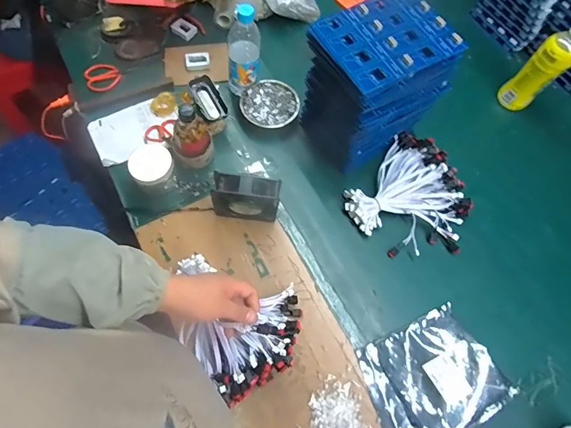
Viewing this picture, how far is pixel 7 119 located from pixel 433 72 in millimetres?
1603

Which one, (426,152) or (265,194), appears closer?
(265,194)

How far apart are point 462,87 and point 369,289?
570mm

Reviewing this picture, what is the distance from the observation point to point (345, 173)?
0.763 meters

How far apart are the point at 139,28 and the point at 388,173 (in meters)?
0.704

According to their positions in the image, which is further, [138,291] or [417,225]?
[417,225]

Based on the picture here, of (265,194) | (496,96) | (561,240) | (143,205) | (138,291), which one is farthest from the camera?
(496,96)

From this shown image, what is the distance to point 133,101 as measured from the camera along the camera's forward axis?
30.80 inches

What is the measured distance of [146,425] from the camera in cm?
29.0

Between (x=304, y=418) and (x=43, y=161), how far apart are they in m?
0.864

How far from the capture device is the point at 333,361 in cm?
62.7

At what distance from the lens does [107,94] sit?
30.72 inches

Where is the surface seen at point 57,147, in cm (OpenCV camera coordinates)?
(-67.8, -19.7, 97.9)

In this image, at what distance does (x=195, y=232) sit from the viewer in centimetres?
67.8

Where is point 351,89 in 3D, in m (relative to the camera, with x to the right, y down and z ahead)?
(0.100, -0.197, 0.557)

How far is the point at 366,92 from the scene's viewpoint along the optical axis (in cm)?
53.9

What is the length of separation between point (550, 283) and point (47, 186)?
113.6 cm

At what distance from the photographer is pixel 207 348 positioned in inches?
23.28

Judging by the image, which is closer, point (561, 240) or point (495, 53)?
point (561, 240)

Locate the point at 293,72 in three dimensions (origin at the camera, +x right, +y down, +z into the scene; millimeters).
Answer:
(20, -402, 988)

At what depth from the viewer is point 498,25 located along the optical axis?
89.7 centimetres

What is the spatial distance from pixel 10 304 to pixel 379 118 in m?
0.572

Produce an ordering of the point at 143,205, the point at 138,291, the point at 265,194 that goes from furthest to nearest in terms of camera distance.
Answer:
the point at 143,205 > the point at 265,194 > the point at 138,291
